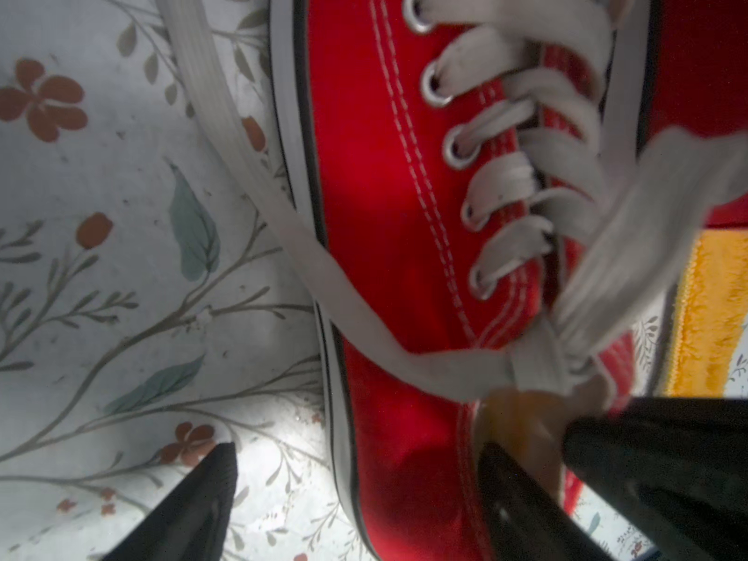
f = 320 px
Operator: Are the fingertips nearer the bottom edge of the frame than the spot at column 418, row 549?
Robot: no
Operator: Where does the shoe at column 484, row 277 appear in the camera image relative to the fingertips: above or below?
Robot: above
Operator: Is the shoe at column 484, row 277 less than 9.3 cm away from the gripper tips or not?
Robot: yes
